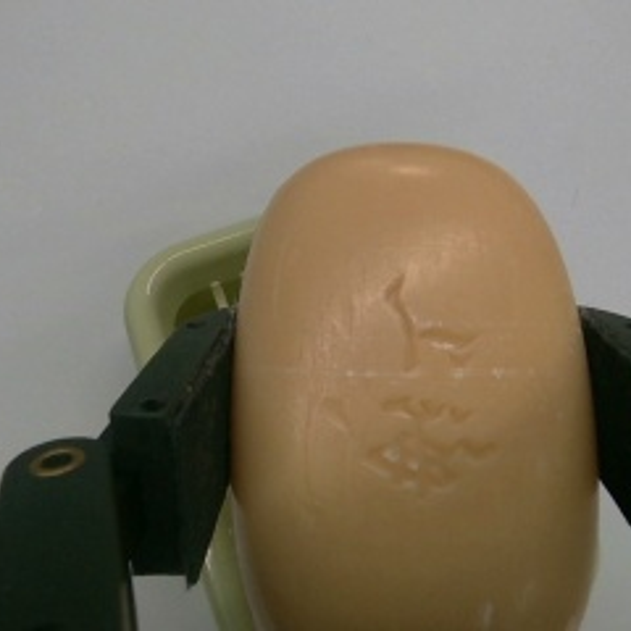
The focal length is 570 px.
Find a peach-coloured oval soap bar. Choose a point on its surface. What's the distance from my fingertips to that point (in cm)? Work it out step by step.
Where the fingertips would meet: at (396, 353), depth: about 11.4 cm
Peach-coloured oval soap bar: at (414, 477), depth: about 7.3 cm
Ahead = object depth - fingertip depth = 7.3 - 11.4 = -4.1 cm
Right of the fingertips: about -0.1 cm
Down from the fingertips: about 1.3 cm
Distance = sqrt(ahead^2 + right^2 + down^2) = sqrt((-4.1)^2 + (-0.1)^2 + 1.3^2) = 4.3 cm
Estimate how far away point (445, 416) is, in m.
0.075
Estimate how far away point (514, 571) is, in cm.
7.3
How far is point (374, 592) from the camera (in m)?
0.071
